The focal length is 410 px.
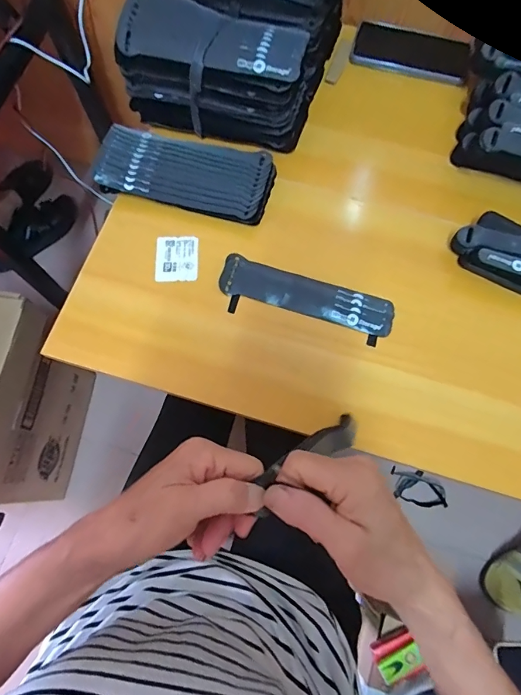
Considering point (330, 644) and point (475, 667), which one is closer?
point (475, 667)

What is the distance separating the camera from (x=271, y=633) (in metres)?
0.365

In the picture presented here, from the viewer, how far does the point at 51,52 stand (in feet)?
2.143

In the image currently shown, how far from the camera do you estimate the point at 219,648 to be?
0.301 metres

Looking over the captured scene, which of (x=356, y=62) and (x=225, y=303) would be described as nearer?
(x=225, y=303)

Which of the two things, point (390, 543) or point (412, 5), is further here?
point (412, 5)

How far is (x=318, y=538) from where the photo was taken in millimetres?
238

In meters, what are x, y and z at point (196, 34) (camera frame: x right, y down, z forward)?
(-0.069, -0.337, 0.447)

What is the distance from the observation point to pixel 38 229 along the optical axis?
1028 mm

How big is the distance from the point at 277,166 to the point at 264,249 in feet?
0.412

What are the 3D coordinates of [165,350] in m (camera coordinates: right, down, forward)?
(-0.102, 0.003, 0.449)

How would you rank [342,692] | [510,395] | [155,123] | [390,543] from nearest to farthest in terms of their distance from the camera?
[390,543] → [342,692] → [510,395] → [155,123]

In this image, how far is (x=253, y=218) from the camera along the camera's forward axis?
0.496m

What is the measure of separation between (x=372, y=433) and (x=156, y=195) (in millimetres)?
372

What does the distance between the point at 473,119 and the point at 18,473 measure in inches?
33.40

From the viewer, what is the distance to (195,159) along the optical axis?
0.506 metres

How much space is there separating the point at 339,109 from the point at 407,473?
2.337ft

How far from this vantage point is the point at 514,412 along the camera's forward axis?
17.52 inches

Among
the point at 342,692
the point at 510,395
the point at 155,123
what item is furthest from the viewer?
the point at 155,123

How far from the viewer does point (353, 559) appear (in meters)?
0.232

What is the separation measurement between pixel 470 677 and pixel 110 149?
22.63 inches

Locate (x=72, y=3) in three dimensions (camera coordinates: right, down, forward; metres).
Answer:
(-0.303, -0.554, 0.668)

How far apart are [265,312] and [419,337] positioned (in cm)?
17.9
